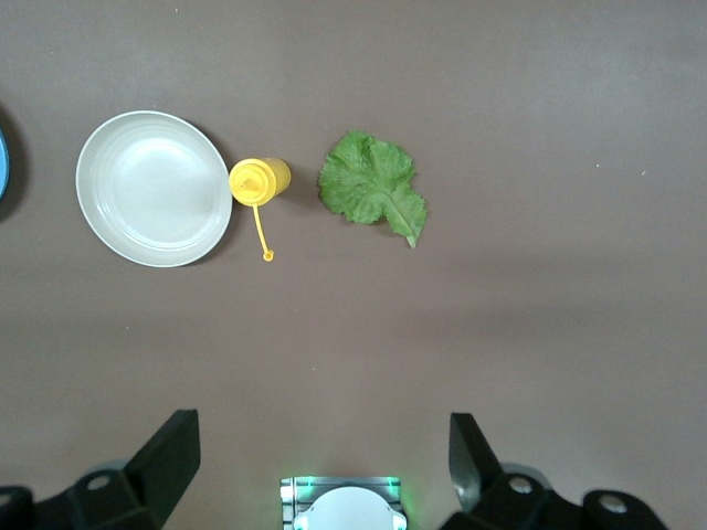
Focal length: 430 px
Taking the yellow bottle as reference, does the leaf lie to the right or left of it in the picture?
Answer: right
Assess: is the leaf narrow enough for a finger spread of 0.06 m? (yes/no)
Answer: no
